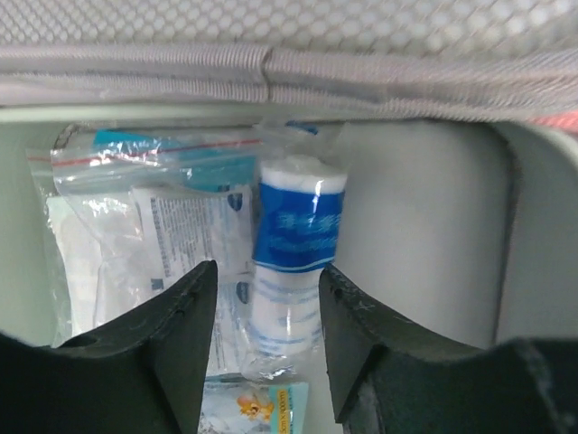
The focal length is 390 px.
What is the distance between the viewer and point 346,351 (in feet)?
0.291

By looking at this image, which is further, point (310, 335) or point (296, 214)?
point (310, 335)

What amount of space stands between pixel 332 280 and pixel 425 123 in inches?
3.07

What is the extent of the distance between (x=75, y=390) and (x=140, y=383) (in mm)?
15

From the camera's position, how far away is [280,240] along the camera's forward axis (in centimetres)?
14.9

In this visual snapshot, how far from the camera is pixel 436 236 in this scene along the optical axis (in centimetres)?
16.5

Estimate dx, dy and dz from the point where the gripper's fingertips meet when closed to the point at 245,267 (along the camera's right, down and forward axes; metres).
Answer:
(-0.012, 0.003, 0.031)

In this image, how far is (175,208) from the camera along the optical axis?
0.169 metres

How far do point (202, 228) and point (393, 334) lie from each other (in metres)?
0.112

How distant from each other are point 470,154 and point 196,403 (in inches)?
5.19

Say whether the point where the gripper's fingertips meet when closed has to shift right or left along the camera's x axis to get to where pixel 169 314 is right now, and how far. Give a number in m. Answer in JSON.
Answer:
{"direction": "left", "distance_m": 0.019}

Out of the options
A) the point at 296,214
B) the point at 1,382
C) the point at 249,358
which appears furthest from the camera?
the point at 249,358

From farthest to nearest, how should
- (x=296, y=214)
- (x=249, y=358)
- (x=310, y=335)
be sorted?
(x=249, y=358), (x=310, y=335), (x=296, y=214)

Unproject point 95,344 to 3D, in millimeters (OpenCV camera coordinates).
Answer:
(-35, 23, 68)

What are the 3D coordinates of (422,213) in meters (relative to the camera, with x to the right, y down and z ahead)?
(0.055, -0.001, 0.164)

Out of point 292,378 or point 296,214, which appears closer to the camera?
point 296,214

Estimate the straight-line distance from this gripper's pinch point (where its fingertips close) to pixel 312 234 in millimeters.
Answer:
22

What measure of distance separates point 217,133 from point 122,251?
7.4 centimetres

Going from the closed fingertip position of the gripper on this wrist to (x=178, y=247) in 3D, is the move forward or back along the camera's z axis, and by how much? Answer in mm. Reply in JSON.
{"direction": "forward", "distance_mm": 25}

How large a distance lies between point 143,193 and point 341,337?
0.112m

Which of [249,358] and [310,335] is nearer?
[310,335]

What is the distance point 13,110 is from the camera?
0.426 feet

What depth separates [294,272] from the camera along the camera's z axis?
0.152m

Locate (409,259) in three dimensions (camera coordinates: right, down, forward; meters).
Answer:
(0.052, 0.019, 0.170)

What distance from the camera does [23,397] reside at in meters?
0.037

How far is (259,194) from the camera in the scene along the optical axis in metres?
0.156

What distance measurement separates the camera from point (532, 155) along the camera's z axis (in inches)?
5.37
